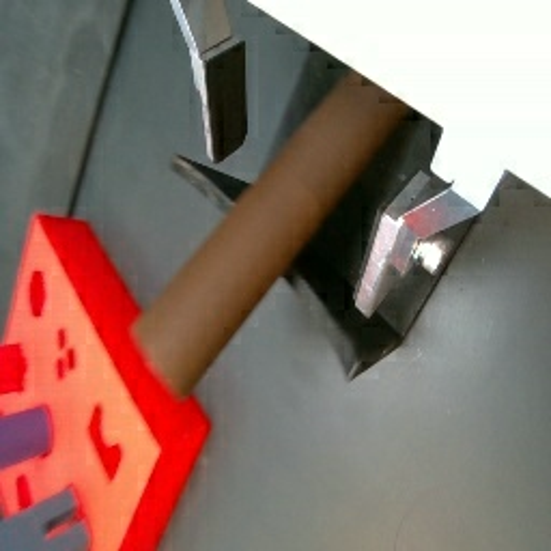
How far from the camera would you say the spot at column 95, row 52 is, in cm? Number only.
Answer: 32.3
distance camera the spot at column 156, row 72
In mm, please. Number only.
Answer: 299
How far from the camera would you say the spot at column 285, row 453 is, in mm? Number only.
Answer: 221
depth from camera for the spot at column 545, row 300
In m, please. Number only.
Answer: 0.148
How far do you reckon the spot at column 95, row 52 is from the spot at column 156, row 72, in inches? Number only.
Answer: 3.0
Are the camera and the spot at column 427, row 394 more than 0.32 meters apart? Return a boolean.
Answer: False
